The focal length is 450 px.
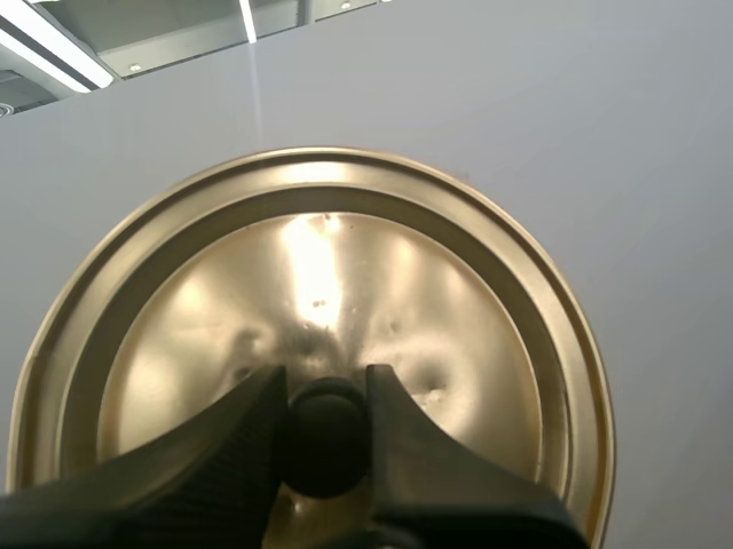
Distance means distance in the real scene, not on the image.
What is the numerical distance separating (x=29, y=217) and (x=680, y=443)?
0.47m

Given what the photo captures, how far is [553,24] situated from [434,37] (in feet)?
0.33

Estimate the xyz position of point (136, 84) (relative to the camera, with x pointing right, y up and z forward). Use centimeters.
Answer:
(-17.3, 13.7, 32.2)

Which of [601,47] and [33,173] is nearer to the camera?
[33,173]

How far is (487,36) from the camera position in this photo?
0.35 metres

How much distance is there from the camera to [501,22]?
0.35 metres

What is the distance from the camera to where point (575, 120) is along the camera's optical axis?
339mm

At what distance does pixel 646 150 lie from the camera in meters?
0.33

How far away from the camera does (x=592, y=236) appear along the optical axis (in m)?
0.32

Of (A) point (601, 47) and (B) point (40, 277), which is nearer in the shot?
(B) point (40, 277)

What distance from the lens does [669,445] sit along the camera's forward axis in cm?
28.5

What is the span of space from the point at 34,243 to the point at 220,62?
0.614ft

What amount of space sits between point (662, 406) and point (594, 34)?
29.2 cm

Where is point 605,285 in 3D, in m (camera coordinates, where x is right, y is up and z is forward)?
(0.163, -0.010, 0.312)

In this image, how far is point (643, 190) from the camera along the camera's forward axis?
32.4cm

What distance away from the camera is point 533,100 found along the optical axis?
0.35 m
